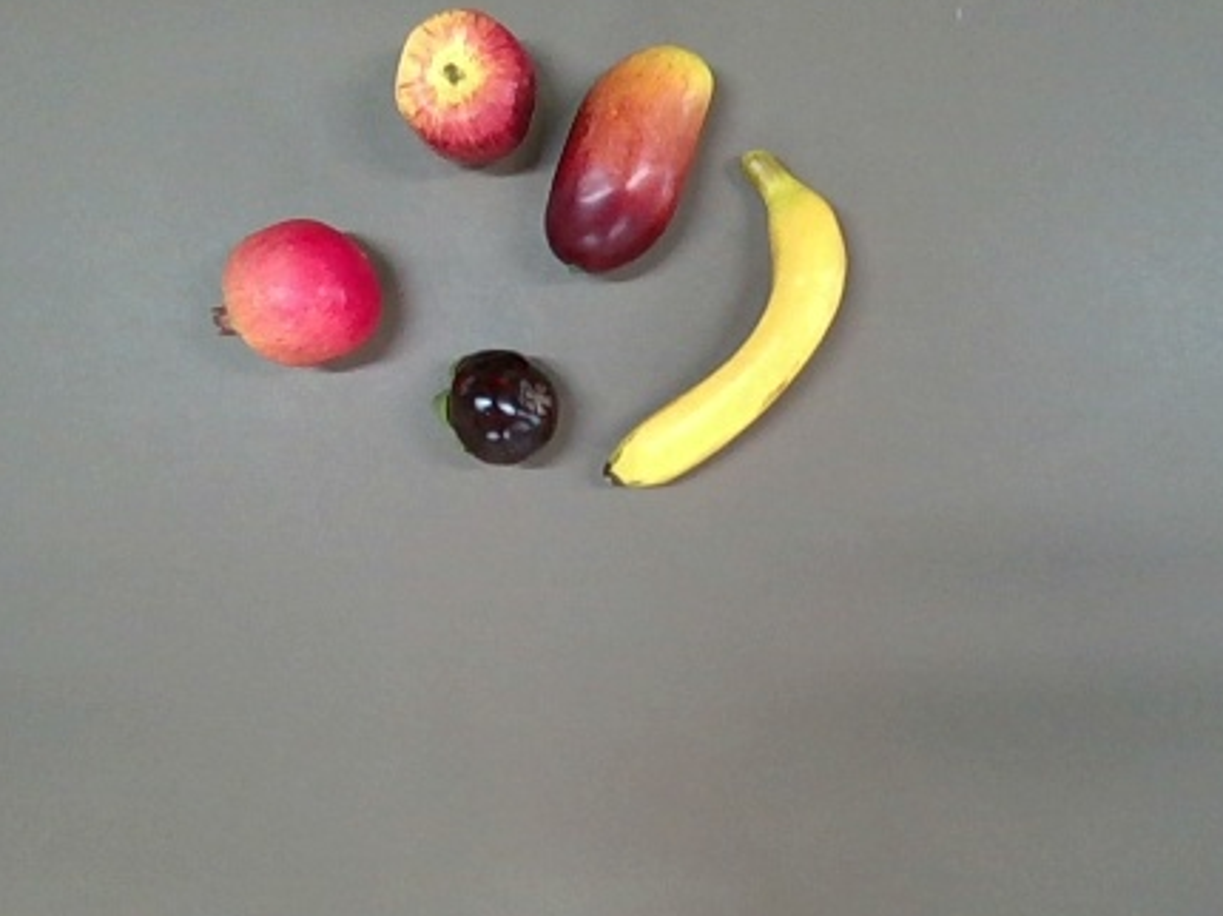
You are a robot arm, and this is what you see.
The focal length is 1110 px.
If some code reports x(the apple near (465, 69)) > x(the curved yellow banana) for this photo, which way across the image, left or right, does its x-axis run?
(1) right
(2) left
(2) left
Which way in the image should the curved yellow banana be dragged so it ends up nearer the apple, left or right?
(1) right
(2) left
(2) left
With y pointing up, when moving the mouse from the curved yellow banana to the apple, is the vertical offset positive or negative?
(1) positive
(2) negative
(1) positive
